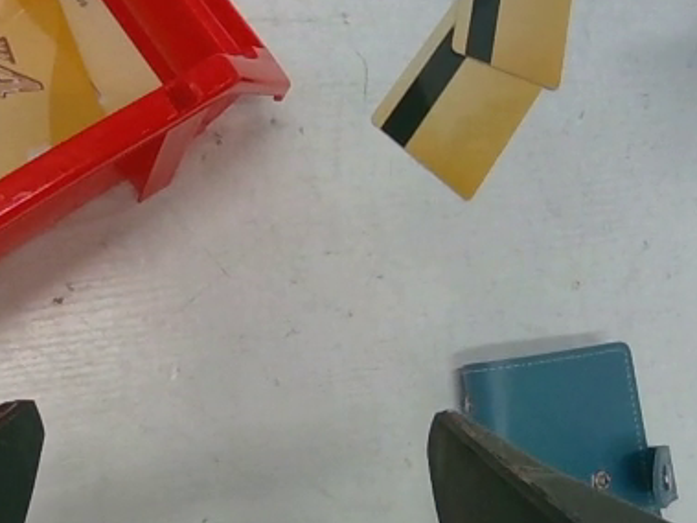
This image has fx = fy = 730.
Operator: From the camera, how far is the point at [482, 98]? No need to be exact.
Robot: 33 cm.
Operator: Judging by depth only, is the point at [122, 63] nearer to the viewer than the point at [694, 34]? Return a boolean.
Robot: True
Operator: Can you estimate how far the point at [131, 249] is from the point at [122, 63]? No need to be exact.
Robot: 7 cm.
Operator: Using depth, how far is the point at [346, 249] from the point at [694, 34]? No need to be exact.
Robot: 21 cm.
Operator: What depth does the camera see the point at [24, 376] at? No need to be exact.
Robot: 23 cm.
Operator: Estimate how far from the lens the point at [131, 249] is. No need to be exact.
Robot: 26 cm.
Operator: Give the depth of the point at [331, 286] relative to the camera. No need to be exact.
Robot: 28 cm.
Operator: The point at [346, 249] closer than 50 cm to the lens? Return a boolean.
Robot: True
